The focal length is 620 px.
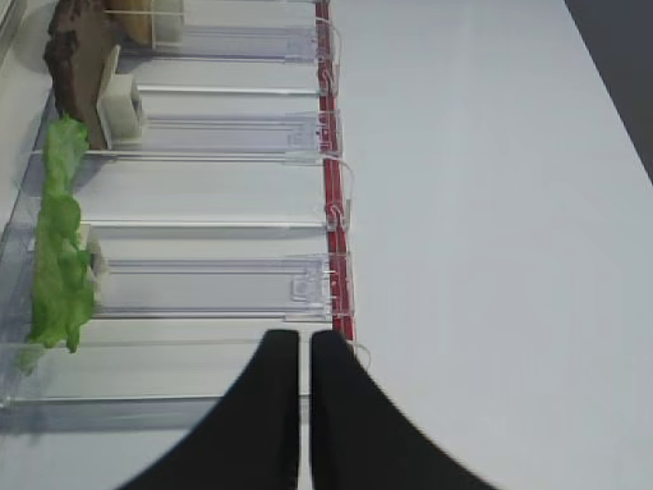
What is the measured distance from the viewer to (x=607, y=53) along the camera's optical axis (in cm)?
64.3

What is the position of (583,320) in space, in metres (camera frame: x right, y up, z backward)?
(0.138, -0.040, -0.343)

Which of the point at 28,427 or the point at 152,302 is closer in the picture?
the point at 28,427

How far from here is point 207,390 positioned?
0.993ft

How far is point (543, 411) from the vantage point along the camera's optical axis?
31.0 centimetres

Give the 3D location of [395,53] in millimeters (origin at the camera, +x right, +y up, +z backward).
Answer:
(52, 145, -472)

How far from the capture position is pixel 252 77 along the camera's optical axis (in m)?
0.44

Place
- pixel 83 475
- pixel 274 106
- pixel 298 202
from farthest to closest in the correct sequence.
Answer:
pixel 274 106, pixel 298 202, pixel 83 475

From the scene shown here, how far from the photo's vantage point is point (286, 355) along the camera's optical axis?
0.10m

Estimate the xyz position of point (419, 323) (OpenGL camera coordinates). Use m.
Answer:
(0.050, -0.041, -0.334)

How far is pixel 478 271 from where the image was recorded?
0.36 meters

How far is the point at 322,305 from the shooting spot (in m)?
0.34

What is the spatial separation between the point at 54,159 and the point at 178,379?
4.77 inches

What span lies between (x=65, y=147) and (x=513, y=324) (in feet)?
0.79

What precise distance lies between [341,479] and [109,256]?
0.989 ft

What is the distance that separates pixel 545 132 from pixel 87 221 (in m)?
0.30

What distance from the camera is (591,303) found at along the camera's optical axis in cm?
34.9

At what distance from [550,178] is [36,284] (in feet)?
1.01

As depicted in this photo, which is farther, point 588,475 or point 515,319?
point 515,319

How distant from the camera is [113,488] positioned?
10.77 inches

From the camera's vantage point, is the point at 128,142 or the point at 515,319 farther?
the point at 128,142

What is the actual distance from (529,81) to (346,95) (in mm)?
137

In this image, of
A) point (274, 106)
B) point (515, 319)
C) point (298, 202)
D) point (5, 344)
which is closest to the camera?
point (5, 344)
